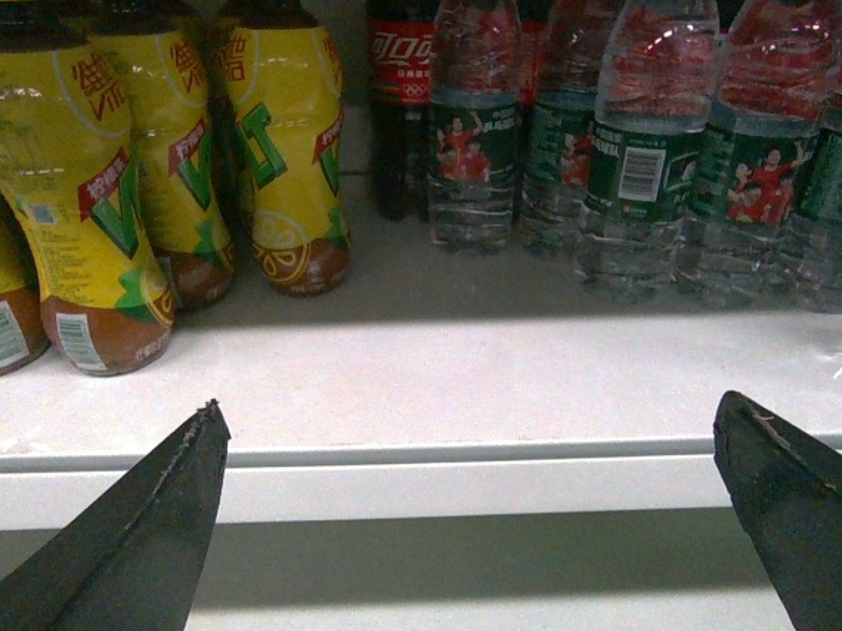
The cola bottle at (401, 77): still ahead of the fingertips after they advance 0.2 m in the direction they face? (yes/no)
yes
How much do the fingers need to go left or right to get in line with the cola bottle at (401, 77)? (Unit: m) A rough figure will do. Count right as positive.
-0.02
